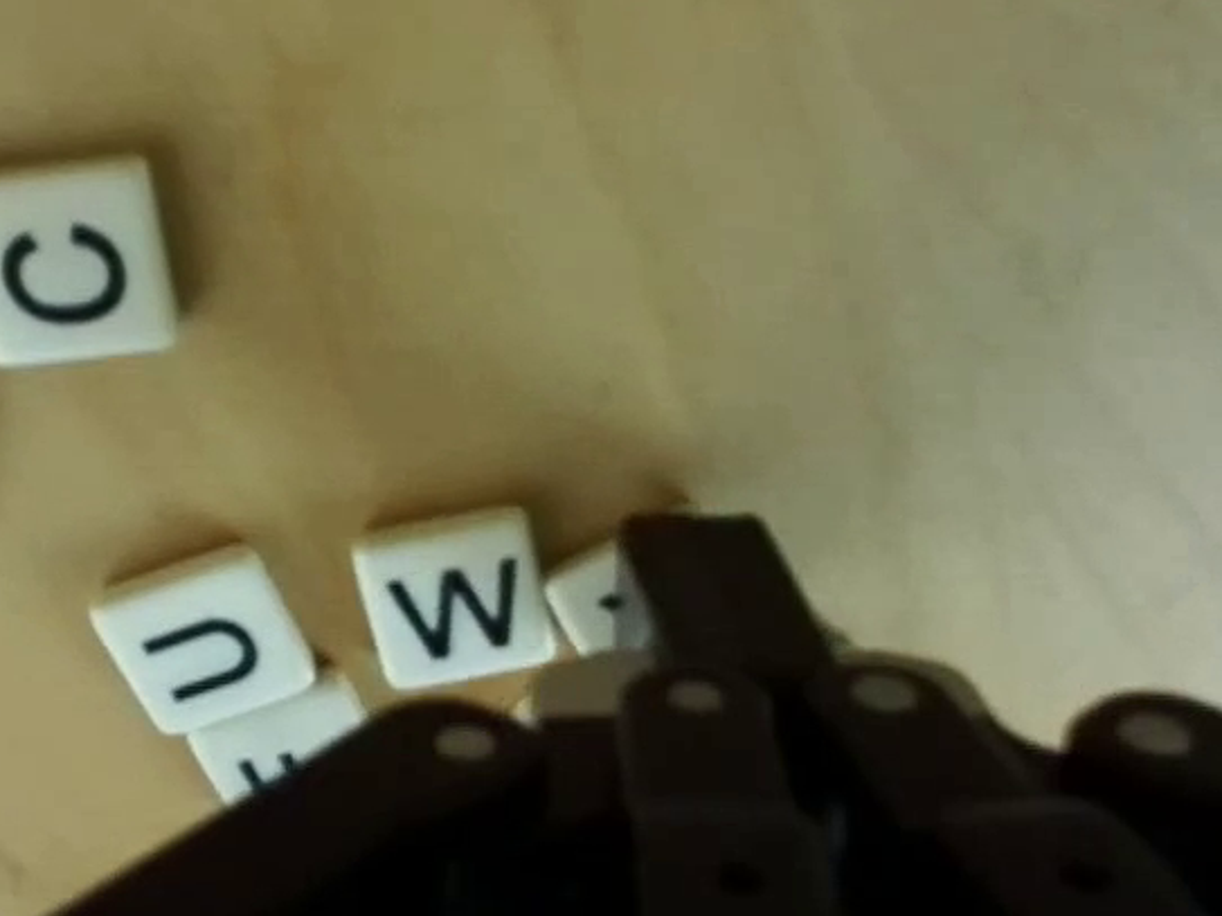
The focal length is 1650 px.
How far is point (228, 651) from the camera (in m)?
0.175
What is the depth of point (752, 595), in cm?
14.8
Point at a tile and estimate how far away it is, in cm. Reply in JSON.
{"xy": [61, 239], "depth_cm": 15.1}
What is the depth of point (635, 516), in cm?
17.0
